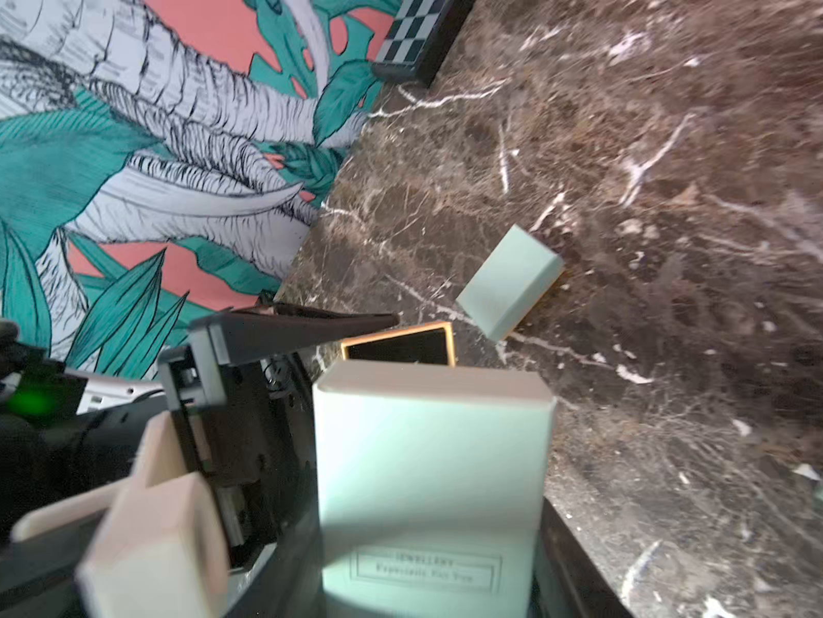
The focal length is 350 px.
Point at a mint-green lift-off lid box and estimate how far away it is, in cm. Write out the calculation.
Location: (519, 271)
Edge pixels: (482, 264), (533, 304)
Size in the image = sqrt((533 - 482)**2 + (304 - 264)**2) = 65 px
Real size ~ 5.4 cm
Depth = focal length * real size / size in the image = 350 * 5.4 / 65 = 29.1 cm
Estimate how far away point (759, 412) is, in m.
0.188
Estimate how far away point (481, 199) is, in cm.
36.6
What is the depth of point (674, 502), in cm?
20.1
